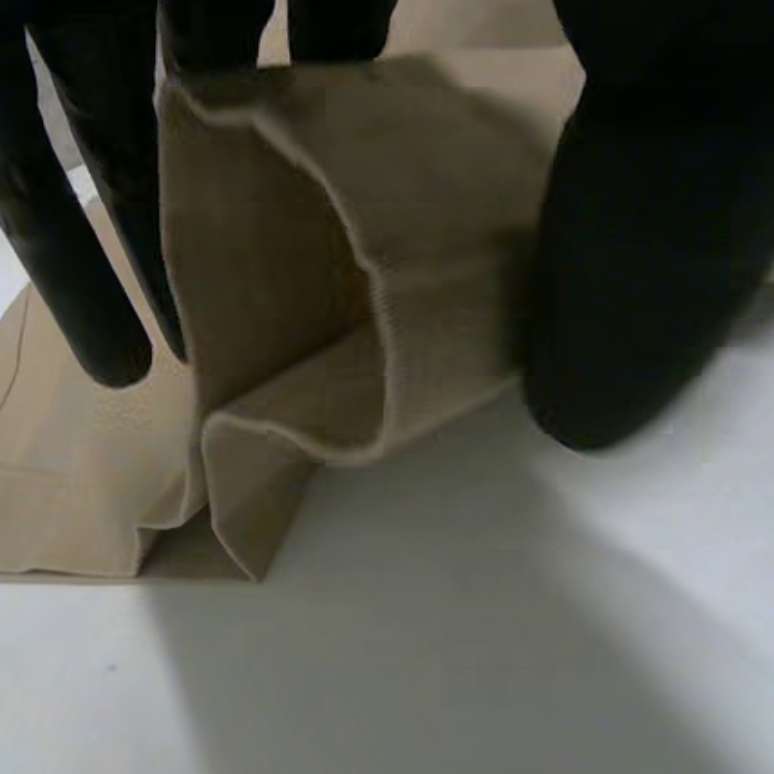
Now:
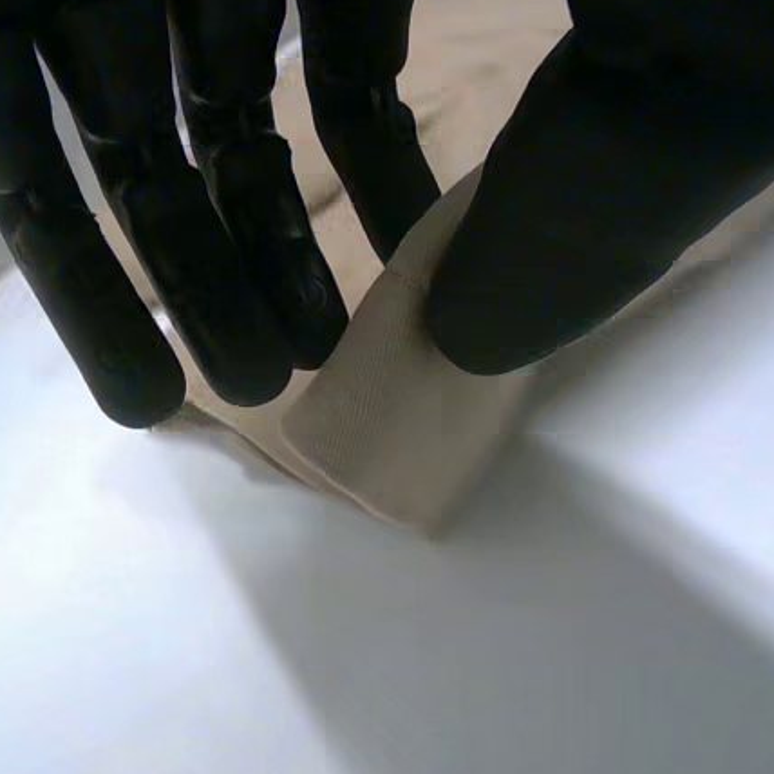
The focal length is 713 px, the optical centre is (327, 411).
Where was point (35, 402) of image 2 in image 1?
out of view
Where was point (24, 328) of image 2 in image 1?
out of view
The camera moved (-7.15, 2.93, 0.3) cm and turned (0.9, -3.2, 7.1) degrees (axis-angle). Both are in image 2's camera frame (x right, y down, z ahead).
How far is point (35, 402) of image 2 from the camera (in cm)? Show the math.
Same point in image 1: out of view, so can't triangulate
Depth by eye ≈ 46.2 cm
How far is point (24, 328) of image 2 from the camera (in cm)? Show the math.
Same point in image 1: out of view, so can't triangulate
Depth by eye ≈ 54.3 cm
